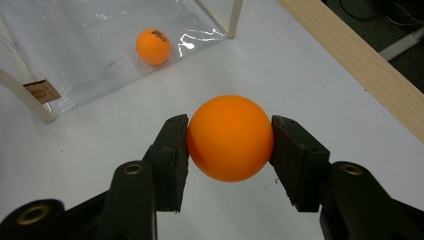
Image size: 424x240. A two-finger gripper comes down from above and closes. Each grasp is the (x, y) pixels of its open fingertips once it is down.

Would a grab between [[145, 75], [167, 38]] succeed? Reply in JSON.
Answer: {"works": true}

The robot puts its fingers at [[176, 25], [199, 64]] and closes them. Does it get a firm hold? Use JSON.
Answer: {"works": false, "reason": "misses"}

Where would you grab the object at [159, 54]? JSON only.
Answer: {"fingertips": [[135, 61], [175, 50]]}

